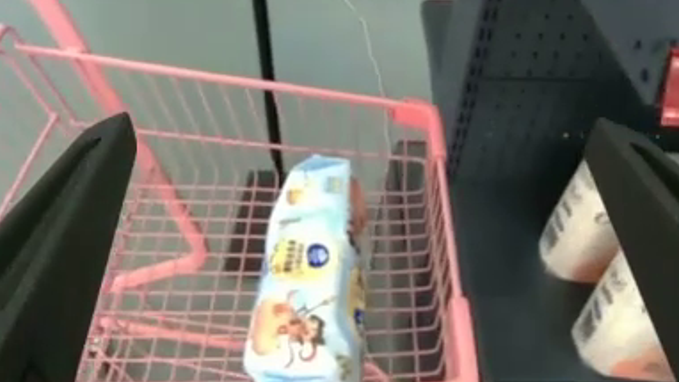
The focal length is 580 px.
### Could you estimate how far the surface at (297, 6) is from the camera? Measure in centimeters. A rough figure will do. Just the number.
182

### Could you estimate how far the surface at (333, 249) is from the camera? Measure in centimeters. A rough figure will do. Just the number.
48

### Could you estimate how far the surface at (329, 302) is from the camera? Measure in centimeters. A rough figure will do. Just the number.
45

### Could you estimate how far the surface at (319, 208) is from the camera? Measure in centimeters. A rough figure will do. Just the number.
51

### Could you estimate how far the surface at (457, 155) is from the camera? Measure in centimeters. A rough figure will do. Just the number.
74

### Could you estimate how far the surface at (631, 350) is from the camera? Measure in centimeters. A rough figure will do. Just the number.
58

